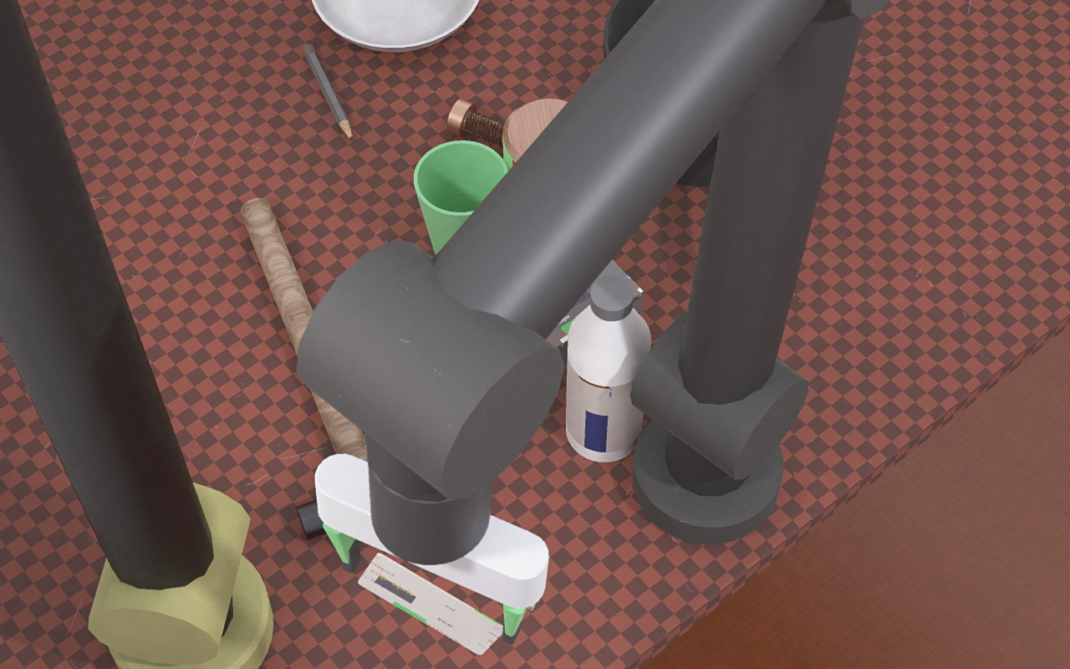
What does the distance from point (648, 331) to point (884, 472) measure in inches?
9.79

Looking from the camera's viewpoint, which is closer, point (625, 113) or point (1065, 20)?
point (625, 113)

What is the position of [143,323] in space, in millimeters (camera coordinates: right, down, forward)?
(-316, -9, 1472)

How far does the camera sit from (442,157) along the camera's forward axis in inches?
57.73

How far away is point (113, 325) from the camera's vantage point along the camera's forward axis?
966 millimetres

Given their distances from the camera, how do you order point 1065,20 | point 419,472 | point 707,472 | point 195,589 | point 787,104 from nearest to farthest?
point 419,472
point 787,104
point 195,589
point 707,472
point 1065,20

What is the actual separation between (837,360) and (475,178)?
0.327 meters

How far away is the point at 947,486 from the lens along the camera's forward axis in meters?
2.306

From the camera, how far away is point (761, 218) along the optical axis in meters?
1.081

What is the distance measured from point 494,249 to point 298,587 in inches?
22.47

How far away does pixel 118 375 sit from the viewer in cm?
99.4

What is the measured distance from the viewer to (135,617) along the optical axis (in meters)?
1.192

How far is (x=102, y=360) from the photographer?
0.974m

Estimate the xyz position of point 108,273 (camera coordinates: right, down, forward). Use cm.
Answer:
(-22.1, -3.1, 94.5)

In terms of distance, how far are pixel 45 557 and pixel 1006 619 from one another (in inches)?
50.16

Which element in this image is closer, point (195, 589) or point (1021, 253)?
point (195, 589)

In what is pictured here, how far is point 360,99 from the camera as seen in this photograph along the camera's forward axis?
1.601 metres
